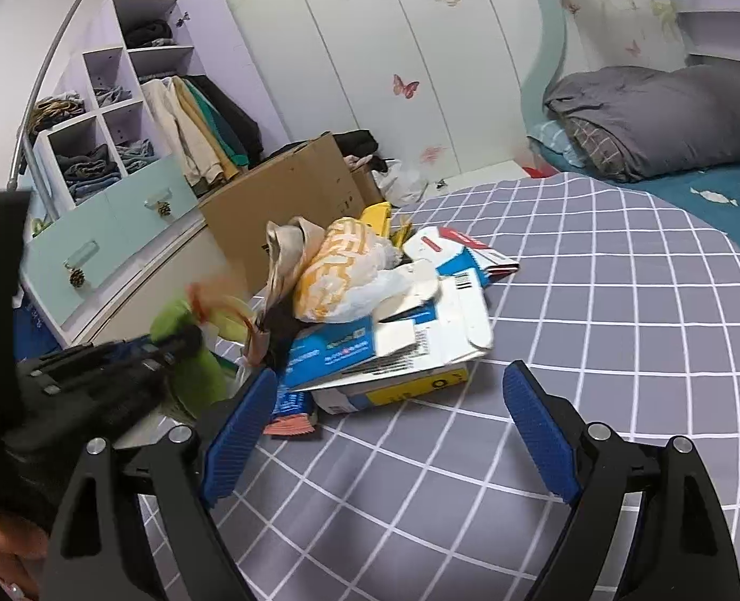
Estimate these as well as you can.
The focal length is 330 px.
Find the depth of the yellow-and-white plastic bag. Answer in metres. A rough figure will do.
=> Around 0.18 m.
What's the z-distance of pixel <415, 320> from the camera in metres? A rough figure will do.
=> Around 0.17 m.
